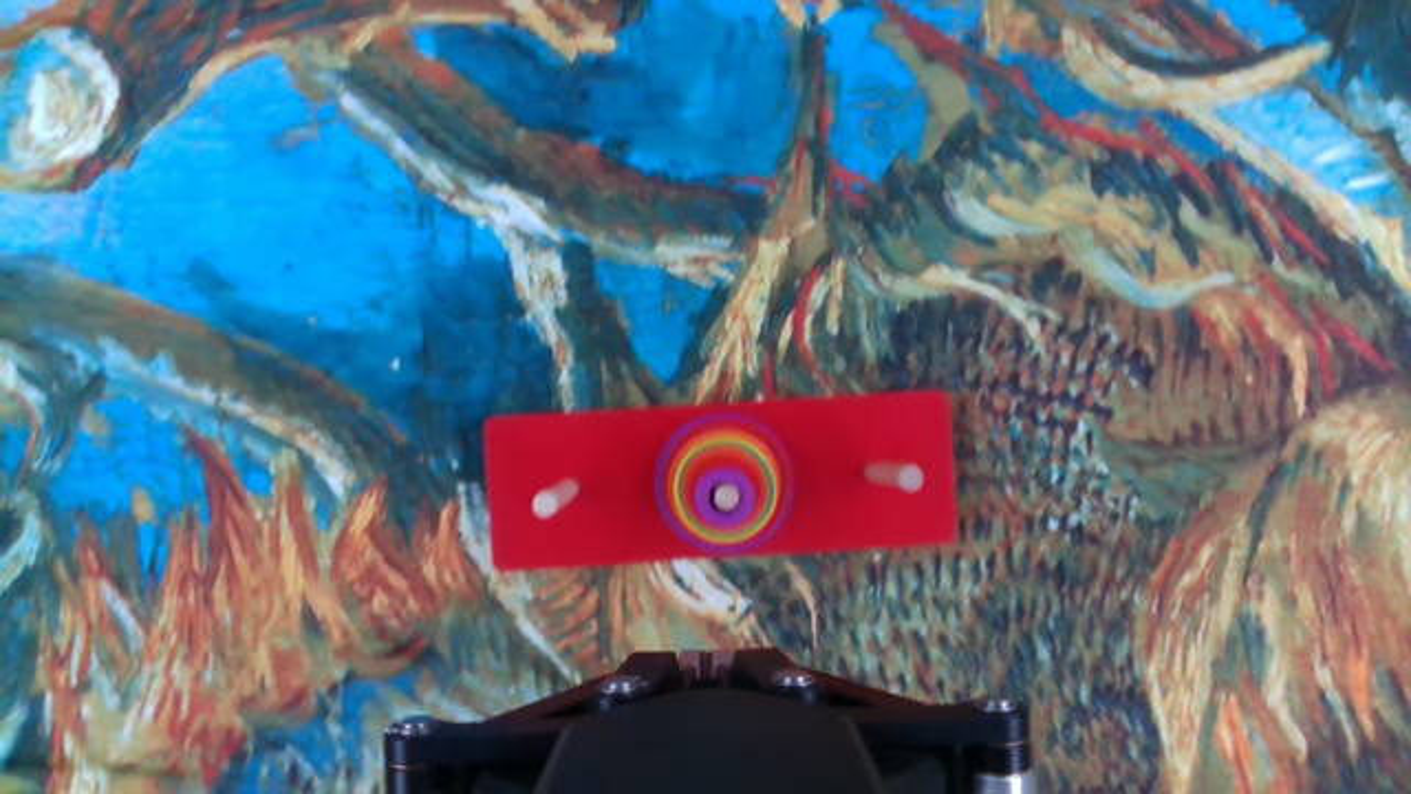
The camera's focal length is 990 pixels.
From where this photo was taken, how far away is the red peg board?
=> 0.380m
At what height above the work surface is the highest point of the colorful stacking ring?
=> 0.071m
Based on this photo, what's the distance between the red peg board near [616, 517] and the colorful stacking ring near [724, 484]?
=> 0.072m
